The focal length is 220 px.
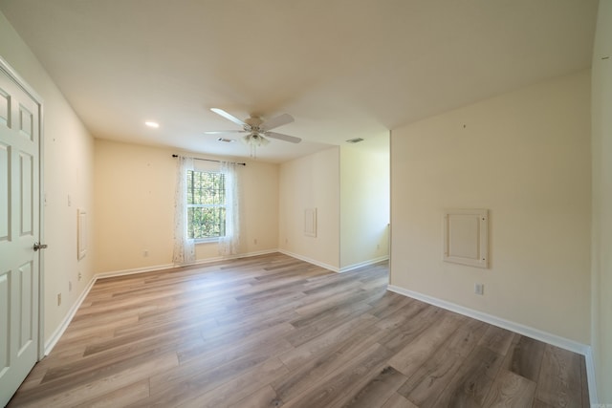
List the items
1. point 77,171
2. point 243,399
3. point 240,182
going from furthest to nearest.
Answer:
point 240,182
point 77,171
point 243,399

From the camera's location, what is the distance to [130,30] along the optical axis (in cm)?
148

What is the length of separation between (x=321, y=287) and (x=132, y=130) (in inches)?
154

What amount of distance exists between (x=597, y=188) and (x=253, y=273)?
14.3ft

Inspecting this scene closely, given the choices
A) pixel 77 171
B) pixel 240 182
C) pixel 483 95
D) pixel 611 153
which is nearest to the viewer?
pixel 611 153

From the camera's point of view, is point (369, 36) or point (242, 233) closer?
point (369, 36)

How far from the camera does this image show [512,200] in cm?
226

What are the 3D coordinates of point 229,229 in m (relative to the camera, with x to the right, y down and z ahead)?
(-1.90, 0.64, 5.34)

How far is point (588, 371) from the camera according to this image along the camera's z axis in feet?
5.56

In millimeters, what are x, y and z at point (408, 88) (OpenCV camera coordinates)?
(1043, -1174, 2199)

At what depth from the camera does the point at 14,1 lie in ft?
4.13

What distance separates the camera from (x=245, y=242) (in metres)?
5.61

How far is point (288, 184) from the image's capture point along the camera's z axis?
5805mm

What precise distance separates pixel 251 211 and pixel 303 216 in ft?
4.78

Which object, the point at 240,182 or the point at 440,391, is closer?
the point at 440,391

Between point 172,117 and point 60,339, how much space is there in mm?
2673

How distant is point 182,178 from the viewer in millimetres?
4660

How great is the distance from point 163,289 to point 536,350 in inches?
181

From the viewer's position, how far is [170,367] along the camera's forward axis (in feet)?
5.80

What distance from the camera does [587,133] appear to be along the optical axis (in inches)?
74.4

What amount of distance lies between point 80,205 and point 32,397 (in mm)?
2330

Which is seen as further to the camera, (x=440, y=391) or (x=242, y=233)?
(x=242, y=233)

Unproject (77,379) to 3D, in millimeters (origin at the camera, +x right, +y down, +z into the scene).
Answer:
(-1722, 1328, 1636)
